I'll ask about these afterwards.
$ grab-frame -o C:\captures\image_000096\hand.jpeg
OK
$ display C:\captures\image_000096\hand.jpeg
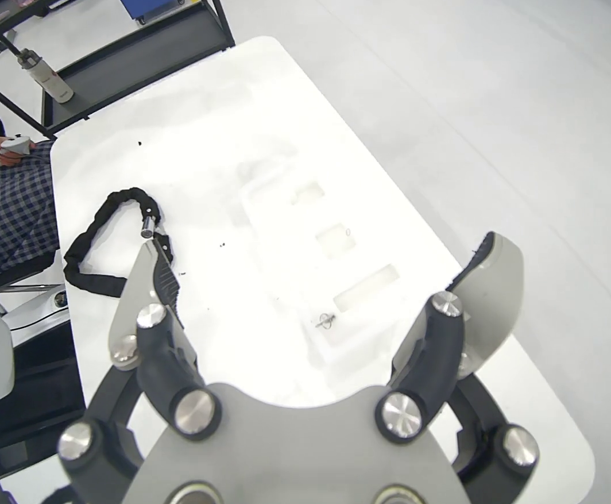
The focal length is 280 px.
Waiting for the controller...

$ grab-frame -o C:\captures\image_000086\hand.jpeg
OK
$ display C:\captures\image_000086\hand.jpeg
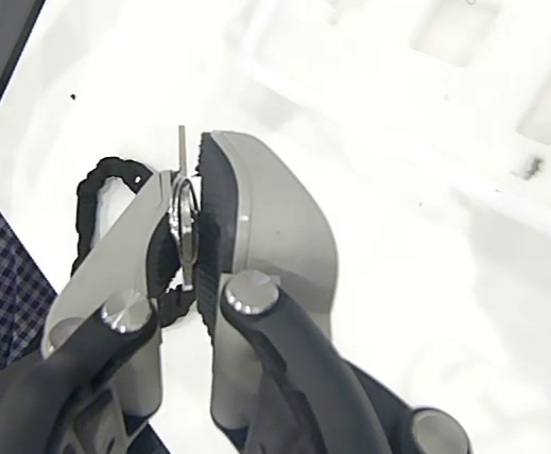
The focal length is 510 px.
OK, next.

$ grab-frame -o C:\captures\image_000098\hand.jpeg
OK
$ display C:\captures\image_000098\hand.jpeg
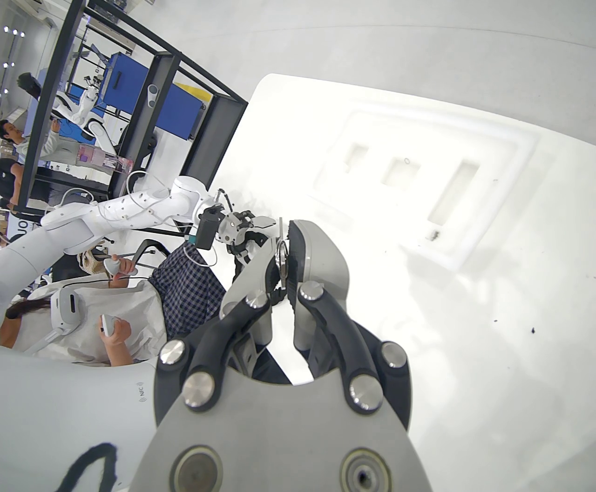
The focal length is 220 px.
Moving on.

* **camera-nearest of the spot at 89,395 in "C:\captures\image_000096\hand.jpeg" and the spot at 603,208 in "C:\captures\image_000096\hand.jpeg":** spot at 89,395 in "C:\captures\image_000096\hand.jpeg"
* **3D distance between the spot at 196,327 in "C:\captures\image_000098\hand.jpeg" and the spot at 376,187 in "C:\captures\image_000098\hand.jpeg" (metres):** 0.821
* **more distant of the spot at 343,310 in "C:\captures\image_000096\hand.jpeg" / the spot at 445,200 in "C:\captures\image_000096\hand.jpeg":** spot at 445,200 in "C:\captures\image_000096\hand.jpeg"
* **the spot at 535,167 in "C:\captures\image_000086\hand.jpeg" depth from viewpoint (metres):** 0.342
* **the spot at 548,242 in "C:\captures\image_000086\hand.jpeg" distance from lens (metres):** 0.366
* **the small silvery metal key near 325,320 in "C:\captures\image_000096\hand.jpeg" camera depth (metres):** 0.381
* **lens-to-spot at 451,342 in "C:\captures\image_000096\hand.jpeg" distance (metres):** 0.078
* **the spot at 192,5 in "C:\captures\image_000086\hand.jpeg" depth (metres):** 0.527
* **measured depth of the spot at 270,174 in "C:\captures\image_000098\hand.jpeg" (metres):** 0.589
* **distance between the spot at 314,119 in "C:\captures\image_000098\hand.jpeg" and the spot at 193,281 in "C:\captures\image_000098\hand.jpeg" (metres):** 0.670
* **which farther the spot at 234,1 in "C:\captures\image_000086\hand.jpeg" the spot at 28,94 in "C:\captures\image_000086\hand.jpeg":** spot at 28,94 in "C:\captures\image_000086\hand.jpeg"
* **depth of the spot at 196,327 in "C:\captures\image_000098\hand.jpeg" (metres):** 0.848
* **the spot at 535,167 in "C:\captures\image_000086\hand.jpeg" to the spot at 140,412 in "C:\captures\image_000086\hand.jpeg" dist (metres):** 0.323
